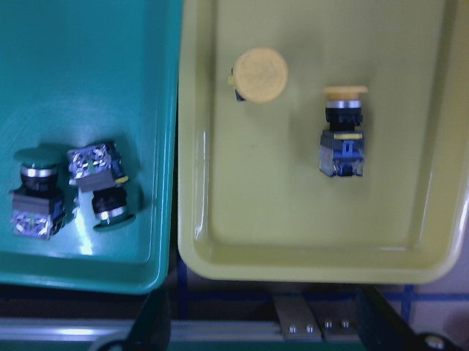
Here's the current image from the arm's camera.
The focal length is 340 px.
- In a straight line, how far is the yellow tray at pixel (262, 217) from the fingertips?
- 6.8 inches
